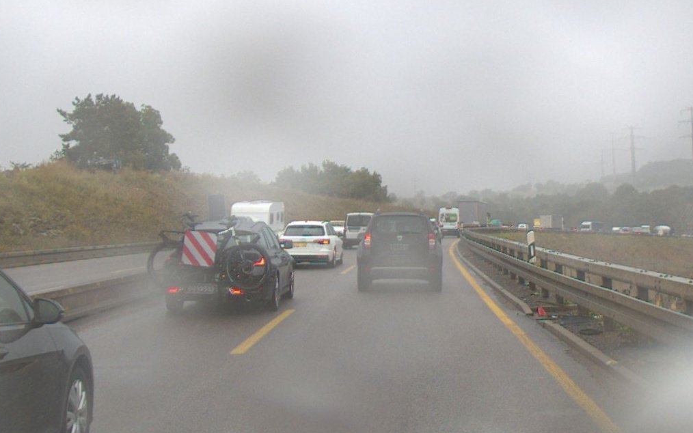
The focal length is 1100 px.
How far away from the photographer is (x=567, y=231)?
65.3 ft

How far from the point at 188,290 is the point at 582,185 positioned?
7537 mm

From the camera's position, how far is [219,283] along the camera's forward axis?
1654 centimetres

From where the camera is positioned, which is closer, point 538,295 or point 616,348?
point 616,348

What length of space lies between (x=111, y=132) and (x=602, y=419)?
9.89 m

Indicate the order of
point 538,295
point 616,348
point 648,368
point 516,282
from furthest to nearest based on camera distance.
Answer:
1. point 516,282
2. point 538,295
3. point 616,348
4. point 648,368

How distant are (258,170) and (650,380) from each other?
815cm

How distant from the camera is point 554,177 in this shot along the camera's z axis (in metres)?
19.9

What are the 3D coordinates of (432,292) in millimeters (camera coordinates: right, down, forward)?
(1770, 1489, 22513)

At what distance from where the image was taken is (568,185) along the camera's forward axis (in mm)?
20006

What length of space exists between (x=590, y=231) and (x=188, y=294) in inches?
298

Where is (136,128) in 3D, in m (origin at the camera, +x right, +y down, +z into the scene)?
(-3.08, -1.23, 16.39)

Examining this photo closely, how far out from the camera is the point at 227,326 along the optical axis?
54.7 feet

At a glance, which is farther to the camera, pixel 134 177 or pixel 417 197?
pixel 417 197

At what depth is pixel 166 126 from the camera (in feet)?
54.0

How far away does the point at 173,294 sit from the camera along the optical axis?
16356 millimetres

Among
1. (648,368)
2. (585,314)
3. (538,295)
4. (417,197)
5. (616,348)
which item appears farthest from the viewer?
(417,197)

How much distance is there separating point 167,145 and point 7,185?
50522mm

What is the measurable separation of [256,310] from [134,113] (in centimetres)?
328

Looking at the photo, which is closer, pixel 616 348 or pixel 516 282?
pixel 616 348

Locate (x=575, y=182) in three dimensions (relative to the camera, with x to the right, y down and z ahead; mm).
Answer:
(4129, -579, 19733)

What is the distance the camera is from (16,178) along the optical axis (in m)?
69.4

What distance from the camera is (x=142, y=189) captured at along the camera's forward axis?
16.4 metres
